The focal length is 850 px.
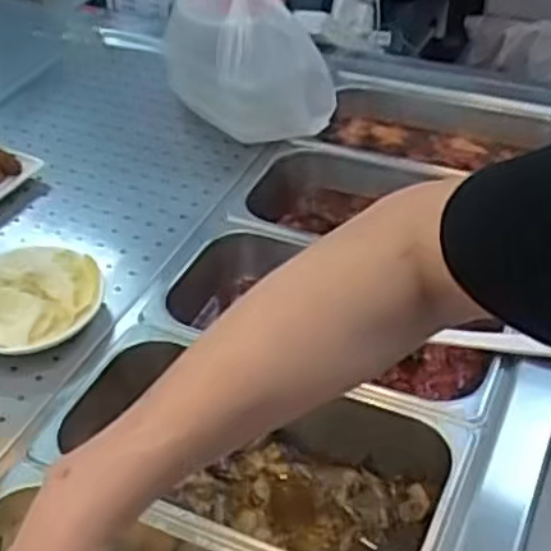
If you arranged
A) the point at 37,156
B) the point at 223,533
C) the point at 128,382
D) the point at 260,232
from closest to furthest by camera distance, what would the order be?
the point at 223,533
the point at 128,382
the point at 260,232
the point at 37,156

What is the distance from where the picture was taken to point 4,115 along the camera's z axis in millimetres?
1065

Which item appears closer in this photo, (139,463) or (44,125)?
(139,463)

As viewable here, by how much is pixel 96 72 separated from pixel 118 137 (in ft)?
0.669

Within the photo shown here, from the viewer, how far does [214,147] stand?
103.9 centimetres

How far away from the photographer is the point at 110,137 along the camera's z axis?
3.475ft

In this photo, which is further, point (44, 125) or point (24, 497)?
point (44, 125)

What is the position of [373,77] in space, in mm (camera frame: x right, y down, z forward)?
(133, -269, 1178)

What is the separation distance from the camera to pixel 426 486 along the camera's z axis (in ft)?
2.340

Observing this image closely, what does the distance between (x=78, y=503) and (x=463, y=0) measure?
164.0 cm

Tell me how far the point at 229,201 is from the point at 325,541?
16.01 inches

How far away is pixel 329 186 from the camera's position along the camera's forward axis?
3.333ft

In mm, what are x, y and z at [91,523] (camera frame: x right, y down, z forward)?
(-86, 116, 390)

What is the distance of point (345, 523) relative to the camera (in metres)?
0.707

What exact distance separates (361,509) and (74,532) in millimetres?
364

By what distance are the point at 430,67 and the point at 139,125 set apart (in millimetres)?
401

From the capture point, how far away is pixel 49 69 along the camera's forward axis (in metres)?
1.209

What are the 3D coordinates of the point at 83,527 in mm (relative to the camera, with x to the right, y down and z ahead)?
(-90, 118, 389)

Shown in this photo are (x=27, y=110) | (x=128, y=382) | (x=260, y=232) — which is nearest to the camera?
(x=128, y=382)

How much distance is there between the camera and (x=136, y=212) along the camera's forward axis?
0.932 meters

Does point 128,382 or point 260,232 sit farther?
point 260,232

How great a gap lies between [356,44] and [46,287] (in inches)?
26.03

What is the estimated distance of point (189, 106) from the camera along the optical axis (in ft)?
3.610
